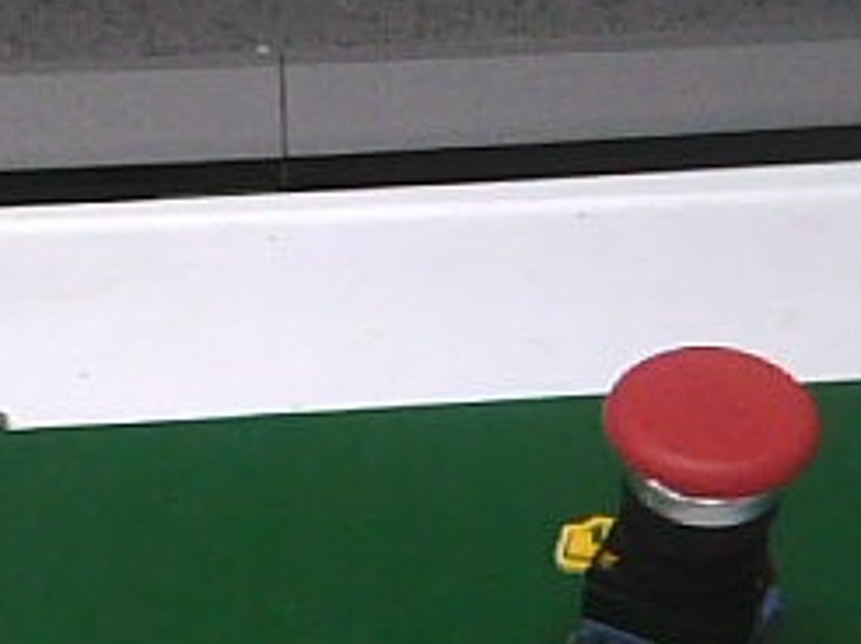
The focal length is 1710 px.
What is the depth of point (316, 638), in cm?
37.4
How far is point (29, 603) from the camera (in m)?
0.384
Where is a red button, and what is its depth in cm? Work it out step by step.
Location: (719, 425)
Endpoints: (607, 423), (817, 423)
Span in pixels = 817 - 607 = 210 px
Actual span ≈ 3.8 cm
Depth = focal length · actual span / span in pixels = 1710 · 3.8 / 210 = 30.9 cm
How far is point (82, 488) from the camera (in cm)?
41.0
